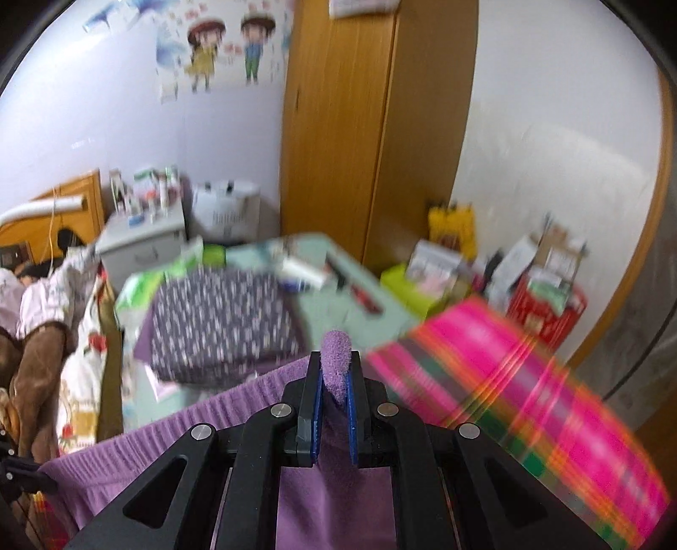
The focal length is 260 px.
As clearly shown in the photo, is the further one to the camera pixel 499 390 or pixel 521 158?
pixel 521 158

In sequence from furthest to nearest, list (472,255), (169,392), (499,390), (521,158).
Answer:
(472,255) → (521,158) → (169,392) → (499,390)

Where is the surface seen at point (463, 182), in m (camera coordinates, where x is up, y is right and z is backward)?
(0.539, 0.627, -1.118)

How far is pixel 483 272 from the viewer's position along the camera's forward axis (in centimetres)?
112.5

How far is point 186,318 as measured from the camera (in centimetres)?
38.1

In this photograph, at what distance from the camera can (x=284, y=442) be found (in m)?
0.066

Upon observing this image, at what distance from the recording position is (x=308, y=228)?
1.209 metres

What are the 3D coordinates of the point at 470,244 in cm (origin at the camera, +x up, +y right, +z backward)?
(22.2, 63.8, -112.5)

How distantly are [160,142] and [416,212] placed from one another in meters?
1.340

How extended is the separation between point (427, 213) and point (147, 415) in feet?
4.134

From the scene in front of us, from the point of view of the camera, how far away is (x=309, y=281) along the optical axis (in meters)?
0.600

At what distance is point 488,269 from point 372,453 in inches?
48.62

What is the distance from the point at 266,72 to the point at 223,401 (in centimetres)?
160.5

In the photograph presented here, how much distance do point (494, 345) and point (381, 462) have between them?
0.331 meters

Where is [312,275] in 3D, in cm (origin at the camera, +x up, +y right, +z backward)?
(3.7, -5.9, -61.3)

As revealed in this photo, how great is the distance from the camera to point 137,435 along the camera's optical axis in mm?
95

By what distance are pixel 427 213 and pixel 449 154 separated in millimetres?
312

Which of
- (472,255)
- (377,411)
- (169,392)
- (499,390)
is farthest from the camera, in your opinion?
(472,255)

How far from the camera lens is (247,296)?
16.81 inches

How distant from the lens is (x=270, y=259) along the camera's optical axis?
676 mm

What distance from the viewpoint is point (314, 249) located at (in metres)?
0.745

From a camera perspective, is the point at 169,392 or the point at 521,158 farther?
the point at 521,158
